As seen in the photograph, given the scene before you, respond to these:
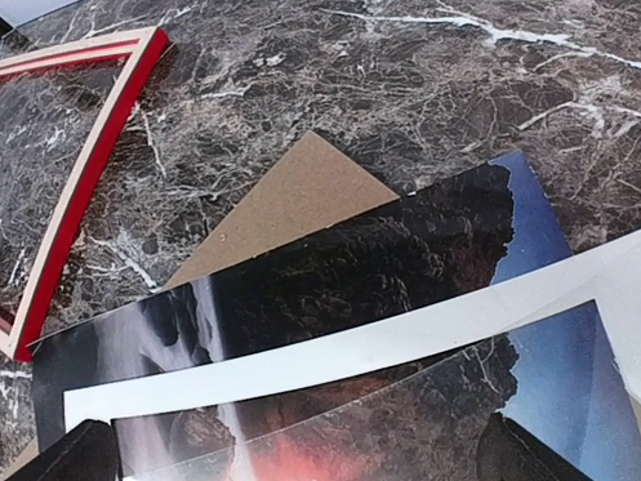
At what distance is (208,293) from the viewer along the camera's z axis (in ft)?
0.893

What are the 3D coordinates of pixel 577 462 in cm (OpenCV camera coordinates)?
(12.7, 10.9, 17.4)

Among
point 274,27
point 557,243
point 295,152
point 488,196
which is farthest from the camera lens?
point 274,27

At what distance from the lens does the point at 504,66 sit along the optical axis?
261mm

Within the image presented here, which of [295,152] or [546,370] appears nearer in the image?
[546,370]

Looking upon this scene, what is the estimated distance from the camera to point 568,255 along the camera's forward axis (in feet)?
0.689

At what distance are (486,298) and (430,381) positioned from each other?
51 millimetres

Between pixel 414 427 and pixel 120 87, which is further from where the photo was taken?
pixel 120 87

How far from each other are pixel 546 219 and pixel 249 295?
0.176 meters

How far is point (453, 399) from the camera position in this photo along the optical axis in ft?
0.676

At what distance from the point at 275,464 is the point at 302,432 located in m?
0.025

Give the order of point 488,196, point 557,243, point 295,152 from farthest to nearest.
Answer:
point 295,152 → point 488,196 → point 557,243

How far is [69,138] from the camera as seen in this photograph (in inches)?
15.52

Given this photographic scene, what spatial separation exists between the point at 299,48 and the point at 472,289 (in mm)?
225

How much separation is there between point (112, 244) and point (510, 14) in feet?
1.143

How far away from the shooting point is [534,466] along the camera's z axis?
2.95 inches

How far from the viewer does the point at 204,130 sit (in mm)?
327

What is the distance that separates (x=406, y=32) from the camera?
11.63 inches

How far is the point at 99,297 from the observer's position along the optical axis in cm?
30.9

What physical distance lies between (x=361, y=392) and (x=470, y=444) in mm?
63

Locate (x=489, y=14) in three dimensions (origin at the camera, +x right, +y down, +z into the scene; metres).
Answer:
(0.125, -0.163, 0.278)

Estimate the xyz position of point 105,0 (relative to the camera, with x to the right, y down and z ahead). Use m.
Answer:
(-0.287, -0.323, 0.484)
